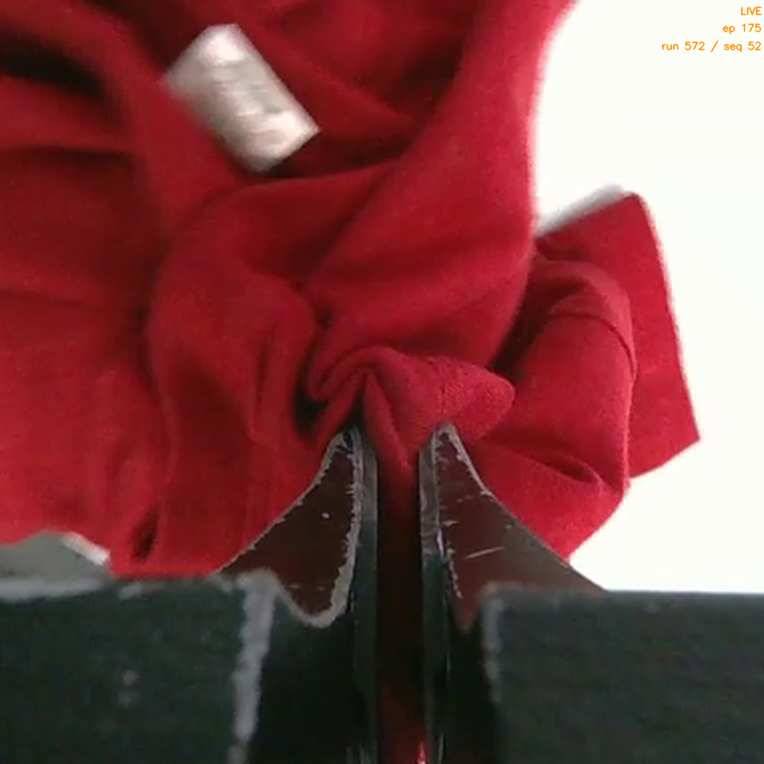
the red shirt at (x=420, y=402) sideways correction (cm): right: 0.4
